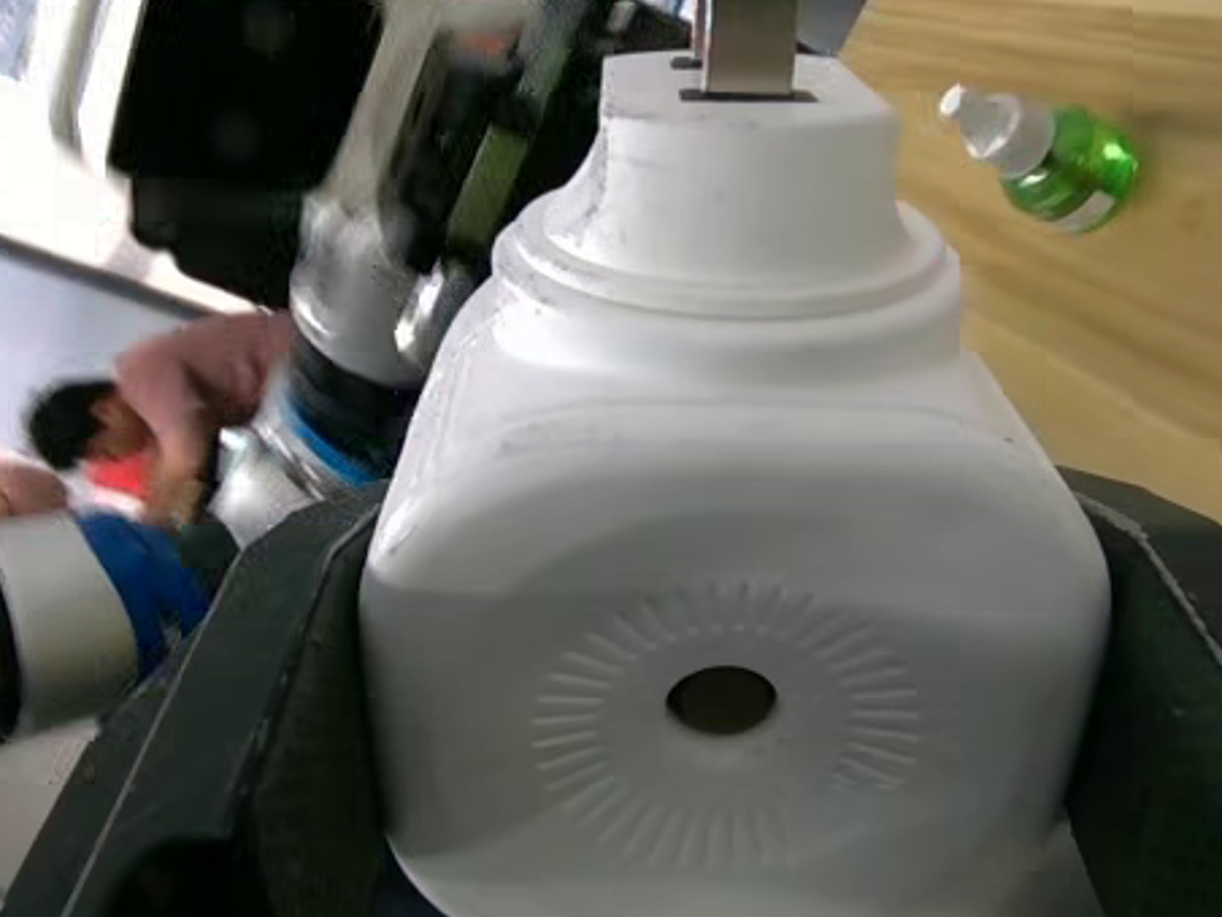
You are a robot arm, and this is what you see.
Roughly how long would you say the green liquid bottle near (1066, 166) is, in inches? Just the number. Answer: 3
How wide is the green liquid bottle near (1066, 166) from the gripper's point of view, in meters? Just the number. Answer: 0.04
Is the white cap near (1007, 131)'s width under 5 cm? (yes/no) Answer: yes
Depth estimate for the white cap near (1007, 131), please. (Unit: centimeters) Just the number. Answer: 39
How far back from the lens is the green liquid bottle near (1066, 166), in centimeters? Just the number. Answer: 39
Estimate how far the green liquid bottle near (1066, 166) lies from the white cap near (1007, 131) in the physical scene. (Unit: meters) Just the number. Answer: 0.03
